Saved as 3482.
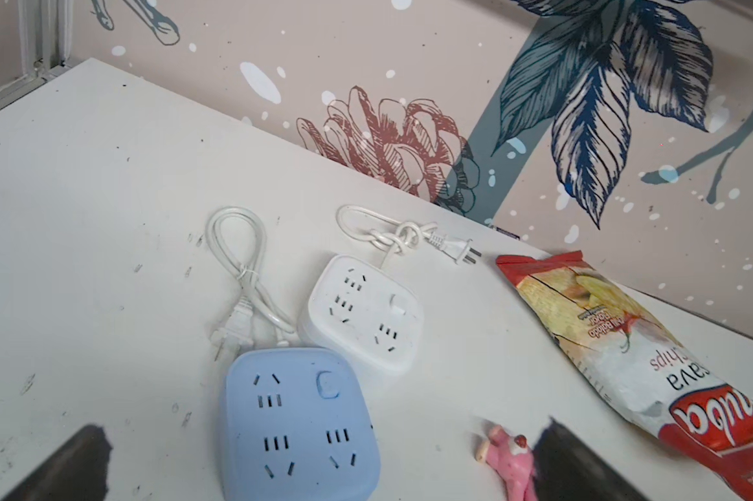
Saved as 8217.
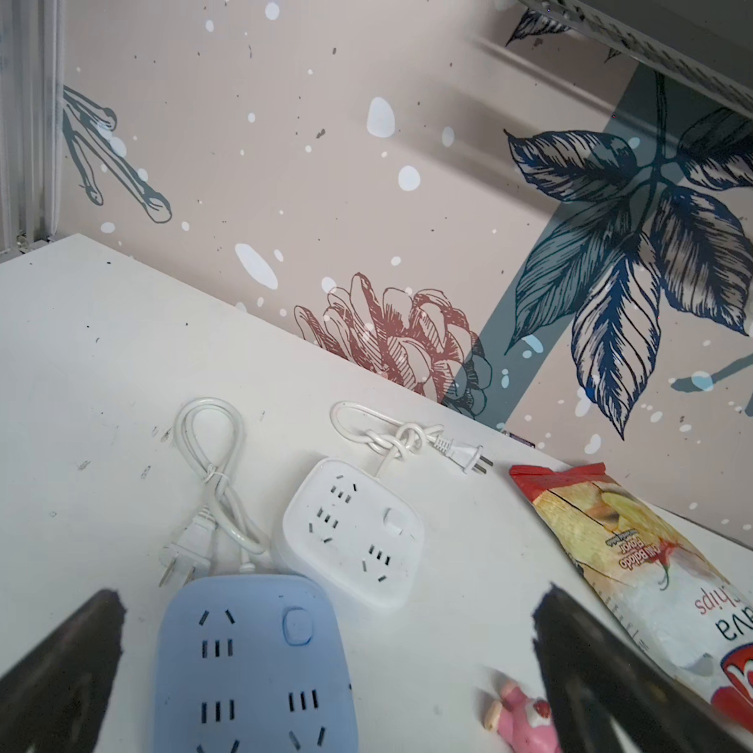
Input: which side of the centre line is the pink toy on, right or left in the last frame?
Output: Right.
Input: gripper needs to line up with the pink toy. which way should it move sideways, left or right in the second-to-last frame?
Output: Right.
